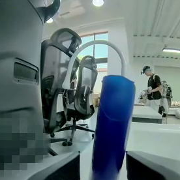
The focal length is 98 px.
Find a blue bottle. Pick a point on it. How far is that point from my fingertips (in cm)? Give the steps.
Where the fingertips would meet: pixel (108, 149), depth ≈ 11.0 cm
Blue bottle: pixel (110, 139), depth ≈ 8.0 cm
Forward = object depth - fingertip depth = 8.0 - 11.0 = -3.0 cm
Right of the fingertips ≈ -0.1 cm
Down from the fingertips ≈ -2.3 cm
Total distance = √(forward² + right² + down²) = √((-3.0)² + (-0.1)² + (-2.3)²) = 3.8 cm
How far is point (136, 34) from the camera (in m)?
2.748
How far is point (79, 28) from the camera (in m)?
4.974
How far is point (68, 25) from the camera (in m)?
4.681
